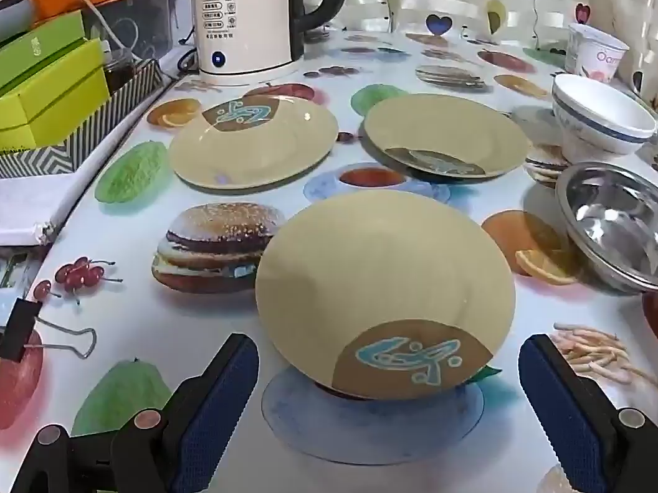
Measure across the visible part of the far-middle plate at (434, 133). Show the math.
Actual size: about 14.8 cm
Edges: (366, 116), (526, 154)
Size in pixels = sqrt((526 - 366)^2 + (154 - 116)^2) = 164 px
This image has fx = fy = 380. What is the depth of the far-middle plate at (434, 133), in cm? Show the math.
Distance from the camera = focal length * actual size / size in pixels = 380 * 14.8 / 164 = 34.3 cm
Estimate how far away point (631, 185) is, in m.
0.27
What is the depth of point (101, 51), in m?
0.34
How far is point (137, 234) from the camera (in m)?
0.24
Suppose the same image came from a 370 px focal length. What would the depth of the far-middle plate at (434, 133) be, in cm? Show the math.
Distance from the camera = focal length * actual size / size in pixels = 370 * 14.8 / 164 = 33.4 cm
